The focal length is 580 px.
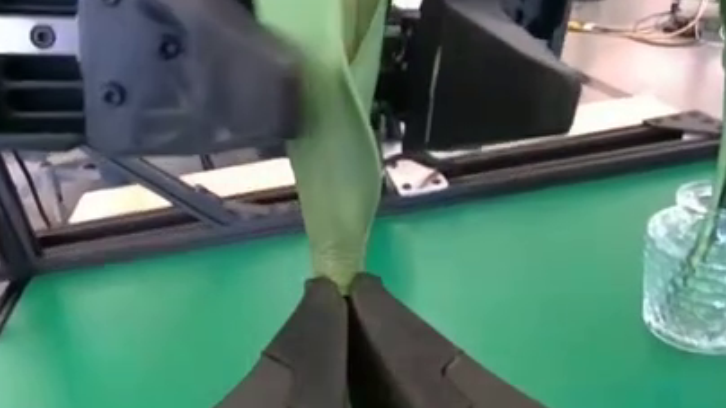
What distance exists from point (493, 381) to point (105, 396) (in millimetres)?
416

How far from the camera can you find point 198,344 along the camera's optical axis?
1.488 feet

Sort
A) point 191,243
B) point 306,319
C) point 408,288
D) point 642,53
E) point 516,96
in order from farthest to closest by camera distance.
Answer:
point 642,53 → point 191,243 → point 408,288 → point 516,96 → point 306,319

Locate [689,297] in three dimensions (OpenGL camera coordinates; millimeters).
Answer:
(201, -59, -393)

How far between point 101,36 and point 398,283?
0.41 metres

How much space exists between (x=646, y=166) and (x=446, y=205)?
20.4cm

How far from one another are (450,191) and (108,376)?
368mm

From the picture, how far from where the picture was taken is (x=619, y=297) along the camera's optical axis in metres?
0.46

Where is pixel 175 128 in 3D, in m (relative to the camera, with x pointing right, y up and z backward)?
(-0.041, 0.016, -0.121)

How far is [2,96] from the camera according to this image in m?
0.12

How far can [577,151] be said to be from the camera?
665mm

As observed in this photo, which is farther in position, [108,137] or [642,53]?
[642,53]

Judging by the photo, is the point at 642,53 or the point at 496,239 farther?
the point at 642,53

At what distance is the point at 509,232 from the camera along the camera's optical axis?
1.816ft

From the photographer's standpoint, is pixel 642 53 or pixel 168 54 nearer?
pixel 168 54

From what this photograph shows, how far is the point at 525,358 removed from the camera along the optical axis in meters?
0.41

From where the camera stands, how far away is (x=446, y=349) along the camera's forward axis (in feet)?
0.26

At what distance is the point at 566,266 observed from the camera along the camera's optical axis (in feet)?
1.64

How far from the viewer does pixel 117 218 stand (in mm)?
628

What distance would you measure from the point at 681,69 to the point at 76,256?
3.35 metres

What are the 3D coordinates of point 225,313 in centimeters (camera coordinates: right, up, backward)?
(-11.8, -9.4, -48.6)

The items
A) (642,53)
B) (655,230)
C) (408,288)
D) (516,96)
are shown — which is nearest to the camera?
(516,96)

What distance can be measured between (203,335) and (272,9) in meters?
0.40
